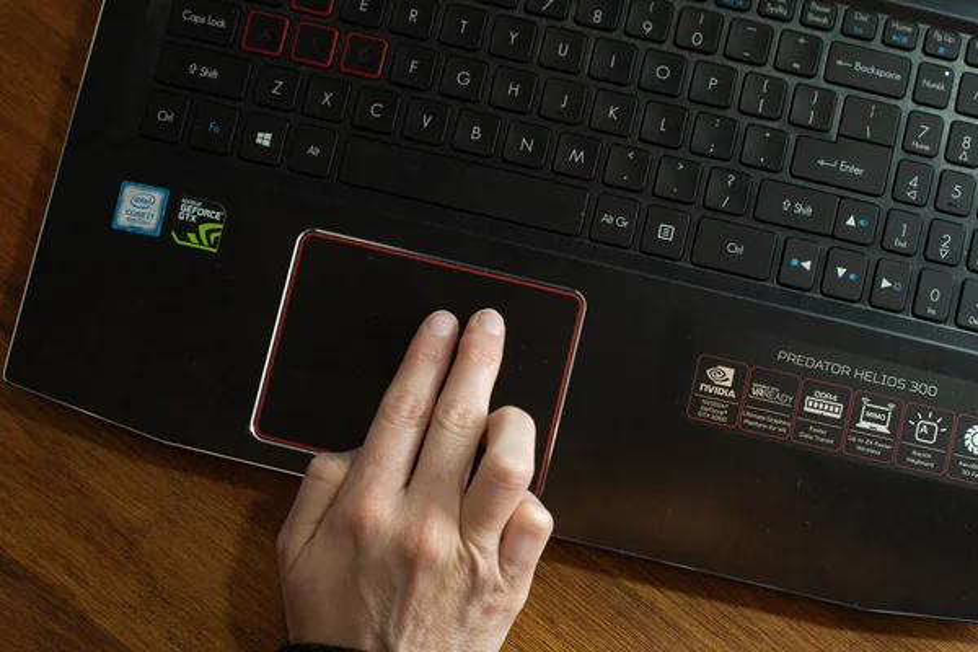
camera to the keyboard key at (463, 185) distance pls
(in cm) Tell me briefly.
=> The depth of the keyboard key at (463, 185) is 49.3 cm.
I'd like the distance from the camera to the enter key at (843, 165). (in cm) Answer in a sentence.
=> The z-distance from the camera to the enter key at (843, 165) is 49.7 cm.
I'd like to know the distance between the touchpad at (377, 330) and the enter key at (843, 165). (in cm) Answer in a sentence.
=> The vector from the touchpad at (377, 330) to the enter key at (843, 165) has a length of 18.2 cm.
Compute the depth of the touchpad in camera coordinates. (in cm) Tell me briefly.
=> The camera is separated from the touchpad by 49.4 cm.
